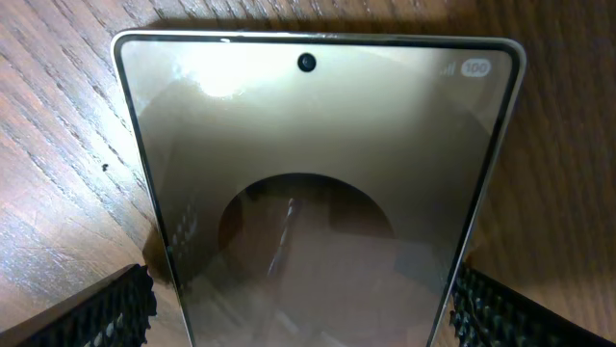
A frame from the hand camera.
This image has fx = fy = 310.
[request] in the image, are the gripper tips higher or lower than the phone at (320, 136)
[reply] lower
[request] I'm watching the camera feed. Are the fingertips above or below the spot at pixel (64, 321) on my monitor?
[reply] above
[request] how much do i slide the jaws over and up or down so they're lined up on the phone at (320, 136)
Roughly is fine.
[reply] 0 inches to the right, then 2 inches up
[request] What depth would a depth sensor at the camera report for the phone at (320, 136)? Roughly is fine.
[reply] 3 inches
